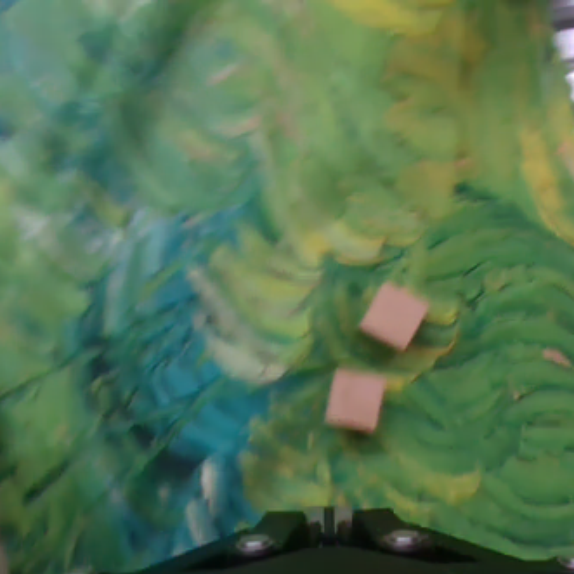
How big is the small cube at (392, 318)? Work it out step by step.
Real size ≈ 2.2 cm
Endpoints: (382, 341), (406, 291)
Size in the image = sqrt((406 - 382)^2 + (341 - 291)^2) = 55 px
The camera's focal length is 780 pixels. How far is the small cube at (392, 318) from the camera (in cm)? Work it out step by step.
Depth = focal length * real size / size in the image = 780 * 2.2 / 55 = 31.2 cm
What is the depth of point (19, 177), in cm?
32.5
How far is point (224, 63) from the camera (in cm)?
33.1
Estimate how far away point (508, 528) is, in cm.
32.6
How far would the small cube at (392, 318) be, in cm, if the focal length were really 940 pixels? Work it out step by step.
Depth = focal length * real size / size in the image = 940 * 2.2 / 55 = 37.6 cm
